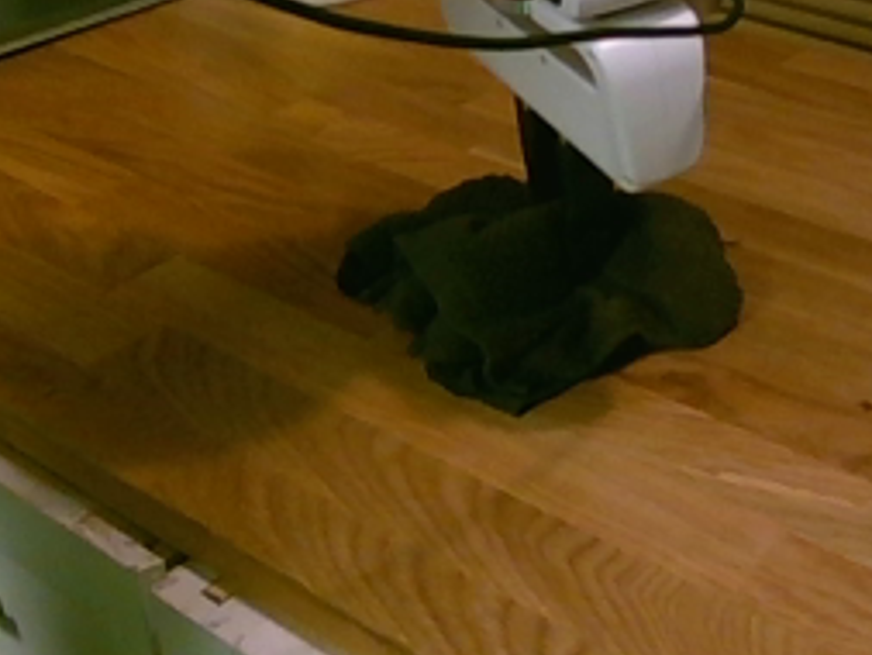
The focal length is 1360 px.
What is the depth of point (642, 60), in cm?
53.8
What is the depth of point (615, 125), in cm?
54.9
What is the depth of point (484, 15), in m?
0.65
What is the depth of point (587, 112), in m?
0.58
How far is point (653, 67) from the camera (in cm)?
54.1
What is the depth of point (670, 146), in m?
0.56
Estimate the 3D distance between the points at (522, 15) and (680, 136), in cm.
10.7
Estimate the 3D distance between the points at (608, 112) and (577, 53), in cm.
3.4
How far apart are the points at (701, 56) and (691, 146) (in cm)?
3.8
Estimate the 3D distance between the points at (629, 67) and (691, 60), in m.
0.03
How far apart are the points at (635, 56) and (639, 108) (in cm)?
2.1
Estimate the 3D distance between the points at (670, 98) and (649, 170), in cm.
3.1
